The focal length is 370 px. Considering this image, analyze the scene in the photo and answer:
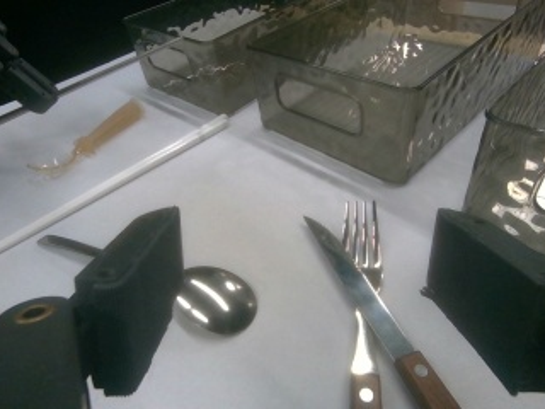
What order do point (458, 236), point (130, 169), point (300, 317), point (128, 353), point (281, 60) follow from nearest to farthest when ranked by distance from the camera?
point (128, 353) < point (458, 236) < point (300, 317) < point (281, 60) < point (130, 169)

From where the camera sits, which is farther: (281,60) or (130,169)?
(130,169)

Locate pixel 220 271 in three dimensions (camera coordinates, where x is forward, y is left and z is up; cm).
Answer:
(22.3, 3.1, -4.0)

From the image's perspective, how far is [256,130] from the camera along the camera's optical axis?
1.146ft

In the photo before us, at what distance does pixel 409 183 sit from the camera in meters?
0.270

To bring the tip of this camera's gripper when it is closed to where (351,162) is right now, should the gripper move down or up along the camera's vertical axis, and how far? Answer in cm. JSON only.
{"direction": "up", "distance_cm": 3.9}

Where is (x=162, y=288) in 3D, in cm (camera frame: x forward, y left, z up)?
(8.3, 2.5, -1.9)

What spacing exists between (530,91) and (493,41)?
0.179 ft

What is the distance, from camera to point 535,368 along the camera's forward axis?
0.235 ft

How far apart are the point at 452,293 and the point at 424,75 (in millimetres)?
345

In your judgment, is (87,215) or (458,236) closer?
(458,236)

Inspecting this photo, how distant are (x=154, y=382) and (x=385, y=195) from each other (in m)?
0.188

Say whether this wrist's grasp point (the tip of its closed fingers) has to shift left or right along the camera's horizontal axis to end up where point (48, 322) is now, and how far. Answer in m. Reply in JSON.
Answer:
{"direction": "left", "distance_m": 0.045}

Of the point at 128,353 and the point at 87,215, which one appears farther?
the point at 87,215

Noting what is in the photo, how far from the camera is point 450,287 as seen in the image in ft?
0.307

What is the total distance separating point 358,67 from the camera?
411 mm

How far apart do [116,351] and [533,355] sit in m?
0.079

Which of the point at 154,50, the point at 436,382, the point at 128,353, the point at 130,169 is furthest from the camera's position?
the point at 154,50

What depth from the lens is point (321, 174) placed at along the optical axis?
0.289 metres

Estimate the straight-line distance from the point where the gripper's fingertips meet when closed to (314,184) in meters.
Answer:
0.173

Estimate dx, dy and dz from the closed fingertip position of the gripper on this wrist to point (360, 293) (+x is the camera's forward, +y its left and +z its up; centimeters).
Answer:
(9.0, -3.9, -4.2)

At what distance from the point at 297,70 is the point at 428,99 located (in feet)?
0.308

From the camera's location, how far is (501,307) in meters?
0.076

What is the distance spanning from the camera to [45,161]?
1.170 ft

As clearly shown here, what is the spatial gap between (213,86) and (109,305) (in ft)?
1.038

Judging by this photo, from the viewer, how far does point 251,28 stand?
34.3 centimetres

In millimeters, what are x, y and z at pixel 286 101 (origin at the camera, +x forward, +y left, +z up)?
(301, -12, 84)
